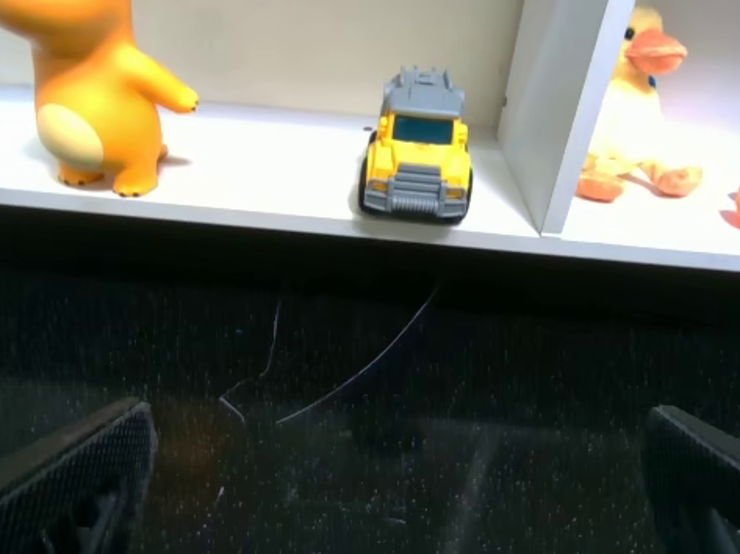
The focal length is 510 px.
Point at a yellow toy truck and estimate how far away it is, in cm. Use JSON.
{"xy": [416, 174], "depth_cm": 27.4}
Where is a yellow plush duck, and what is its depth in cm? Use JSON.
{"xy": [629, 135], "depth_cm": 33.3}
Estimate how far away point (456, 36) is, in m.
0.406
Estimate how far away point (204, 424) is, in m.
0.282
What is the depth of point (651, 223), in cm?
31.1
